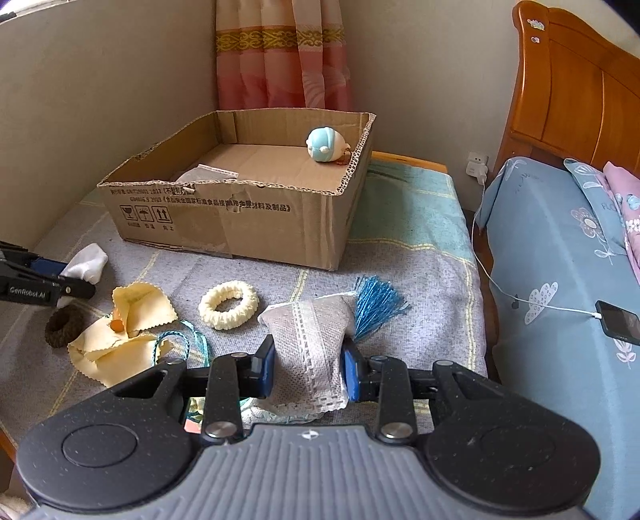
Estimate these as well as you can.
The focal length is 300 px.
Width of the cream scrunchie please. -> about 0.047 meters
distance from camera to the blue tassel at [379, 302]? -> about 0.229 meters
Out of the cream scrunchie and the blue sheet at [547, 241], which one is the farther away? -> the blue sheet
